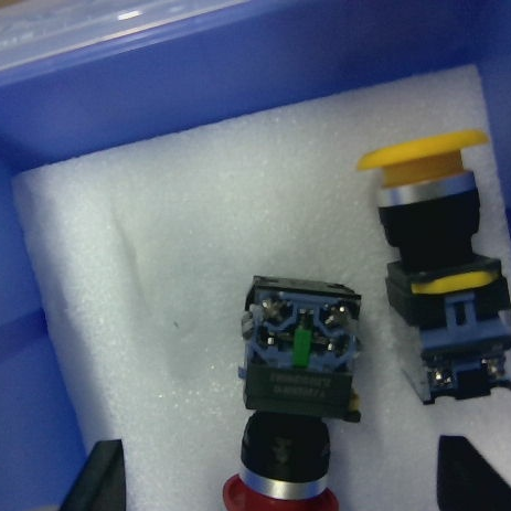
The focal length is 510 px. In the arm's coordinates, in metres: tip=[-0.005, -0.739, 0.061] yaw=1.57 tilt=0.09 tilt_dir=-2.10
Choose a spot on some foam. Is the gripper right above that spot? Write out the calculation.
Foam: at (149, 234)
Where the gripper would land: (276, 447)
Gap right in the picture ~ -0.046 m
Gap up in the picture ~ 0.068 m
Picture right, in the arm's axes = (cos(yaw), sin(yaw)) = (cos(1.57), sin(1.57)) = (0.001, 1.000)
Picture up, in the arm's axes = (-sin(yaw), cos(yaw)) = (-1.000, 0.001)
Move = gap right * picture right + gap up * picture up = -0.046 * (0.001, 1.000) + 0.068 * (-1.000, 0.001) = (-0.068, -0.046) m
New position = tip + move = (-0.005, -0.739) + (-0.068, -0.046) = (-0.073, -0.785) m
Length of the move = sqrt((-0.068)**2 + (-0.046)**2) = 0.082 m
Lined up (within 0.02 m)? 0.082 >= 0.02, so no
